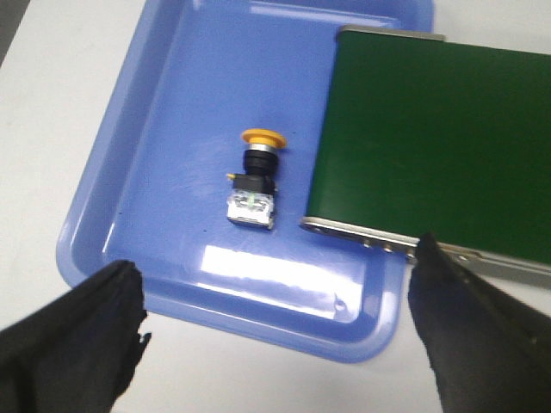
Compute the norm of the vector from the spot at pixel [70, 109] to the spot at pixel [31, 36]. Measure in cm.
10.6
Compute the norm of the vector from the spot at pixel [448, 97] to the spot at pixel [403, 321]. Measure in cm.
16.7
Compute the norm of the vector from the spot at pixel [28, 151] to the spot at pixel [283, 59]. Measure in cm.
25.2
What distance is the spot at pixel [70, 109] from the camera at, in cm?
40.5
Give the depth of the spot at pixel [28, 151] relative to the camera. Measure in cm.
39.5
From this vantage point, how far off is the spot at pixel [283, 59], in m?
0.398
